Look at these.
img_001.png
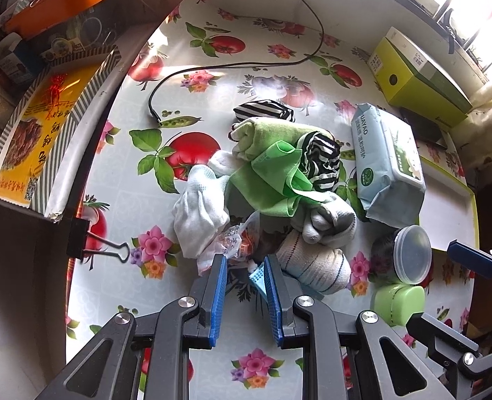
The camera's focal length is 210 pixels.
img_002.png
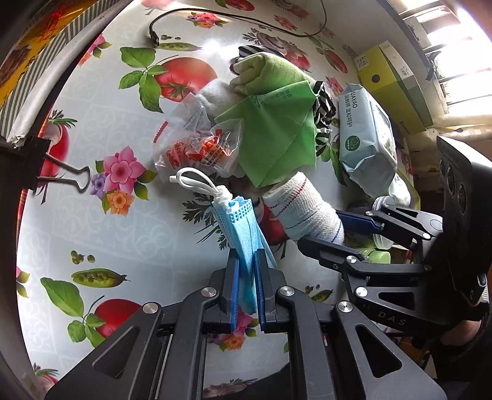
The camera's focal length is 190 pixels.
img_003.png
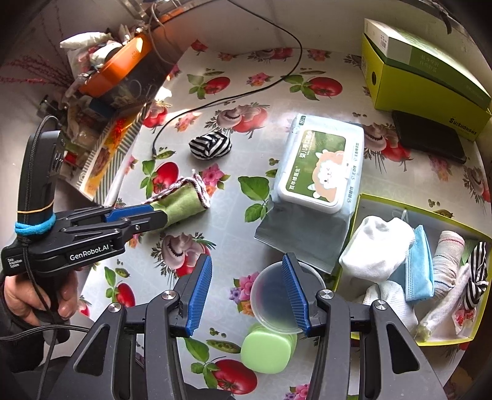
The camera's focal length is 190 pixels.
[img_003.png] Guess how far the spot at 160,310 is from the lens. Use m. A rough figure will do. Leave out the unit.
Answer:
0.07
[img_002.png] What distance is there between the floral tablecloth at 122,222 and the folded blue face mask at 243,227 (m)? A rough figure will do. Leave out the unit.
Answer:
0.10
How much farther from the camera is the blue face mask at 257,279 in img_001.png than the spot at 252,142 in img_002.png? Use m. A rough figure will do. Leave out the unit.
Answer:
0.03
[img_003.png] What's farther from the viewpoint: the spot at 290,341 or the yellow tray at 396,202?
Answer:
yellow tray at 396,202
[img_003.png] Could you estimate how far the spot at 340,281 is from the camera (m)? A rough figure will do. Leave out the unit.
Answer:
0.17
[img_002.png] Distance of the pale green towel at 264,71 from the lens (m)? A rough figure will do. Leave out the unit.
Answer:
0.12
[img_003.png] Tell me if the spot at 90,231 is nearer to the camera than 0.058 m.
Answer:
No
